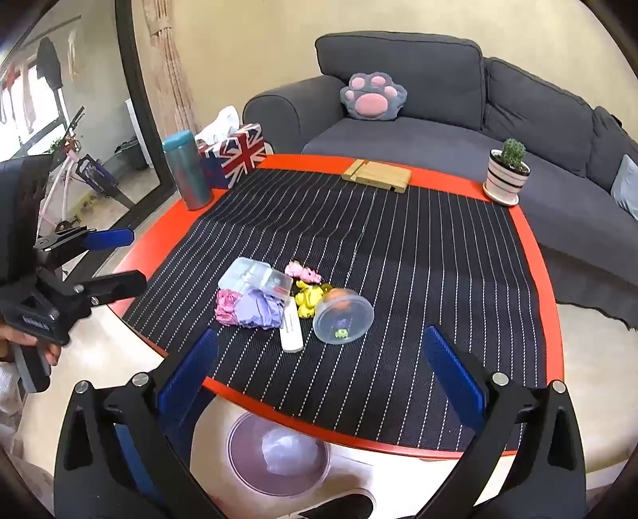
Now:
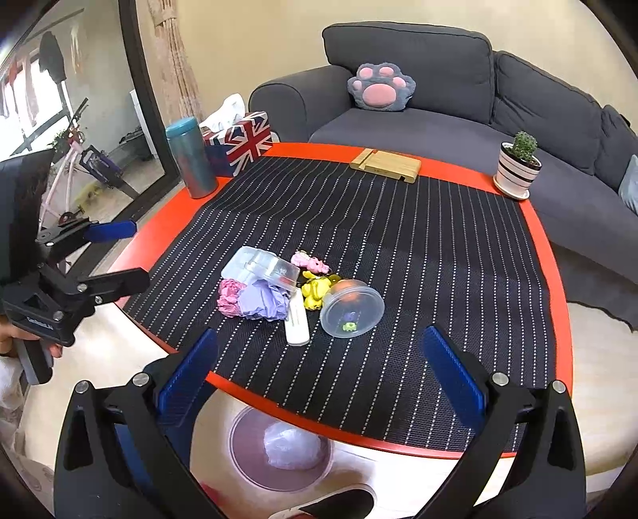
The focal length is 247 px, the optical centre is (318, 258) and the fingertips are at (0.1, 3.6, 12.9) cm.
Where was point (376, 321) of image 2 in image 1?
[367, 327]
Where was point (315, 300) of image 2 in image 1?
[308, 308]
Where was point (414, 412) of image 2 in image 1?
[405, 413]
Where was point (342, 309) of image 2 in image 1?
[334, 317]
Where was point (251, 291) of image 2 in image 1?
[247, 301]
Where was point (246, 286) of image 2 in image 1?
[242, 295]
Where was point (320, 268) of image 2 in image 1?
[312, 278]
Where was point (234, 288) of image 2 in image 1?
[231, 298]
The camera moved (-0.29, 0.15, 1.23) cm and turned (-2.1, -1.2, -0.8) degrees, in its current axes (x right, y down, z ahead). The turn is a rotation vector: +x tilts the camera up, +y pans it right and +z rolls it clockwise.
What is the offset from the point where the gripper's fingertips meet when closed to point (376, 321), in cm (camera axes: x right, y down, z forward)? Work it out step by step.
In image 1: (367, 327)
Lens distortion: small
Corrected for the turn = (367, 327) rotated by (2.1, 1.2, 0.8) degrees = (371, 318)
Parallax in x = 371 - 376 = -5 px, too small to triangulate
Depth ~ 22.9 cm
Right of the camera ~ 5.6 cm
Down from the camera ~ 6.0 cm
From the fingertips = (right, down, depth) - fingertips = (5.6, 6.0, 22.9) - (0.1, 3.6, 12.9) = (5.5, 2.4, 10.0) cm
If I closed now, would that point be between the fingertips? no
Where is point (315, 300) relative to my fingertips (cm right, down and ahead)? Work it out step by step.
In image 1: (308, 308)
Lens distortion: small
Corrected for the turn = (308, 308) rotated by (2.1, 1.2, 0.8) degrees = (313, 299)
Parallax in x = 313 - 315 = -2 px, too small to triangulate
Depth ~ 25.2 cm
Right of the camera = (x - centre x) * depth / focal length = (315 - 318) * 25.2 / 247 = -0.3 cm
Down from the camera = (y - centre y) * depth / focal length = (300 - 258) * 25.2 / 247 = 4.3 cm
From the fingertips = (right, down, depth) - fingertips = (-0.3, 4.3, 25.2) - (0.1, 3.6, 12.9) = (-0.4, 0.7, 12.3) cm
If I closed now, would that point be between the fingertips? no
